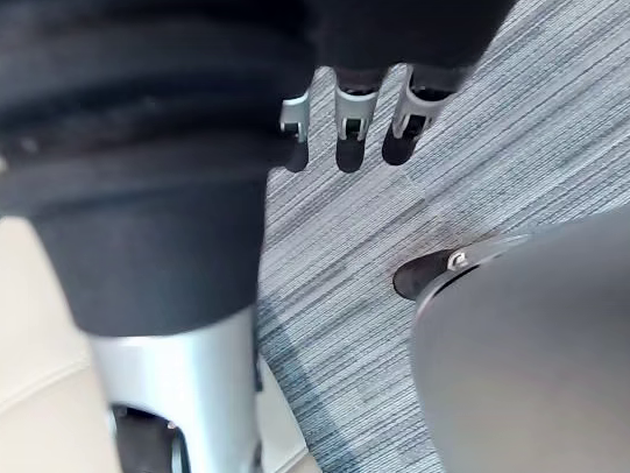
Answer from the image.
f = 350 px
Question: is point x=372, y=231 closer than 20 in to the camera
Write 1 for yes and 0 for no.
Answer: 0

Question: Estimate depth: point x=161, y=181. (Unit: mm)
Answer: 48 mm

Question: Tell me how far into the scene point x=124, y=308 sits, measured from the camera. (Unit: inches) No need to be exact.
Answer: 2 in

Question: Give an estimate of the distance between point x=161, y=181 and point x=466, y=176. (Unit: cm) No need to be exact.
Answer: 61 cm

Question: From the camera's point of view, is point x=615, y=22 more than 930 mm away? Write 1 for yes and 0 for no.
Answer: 0

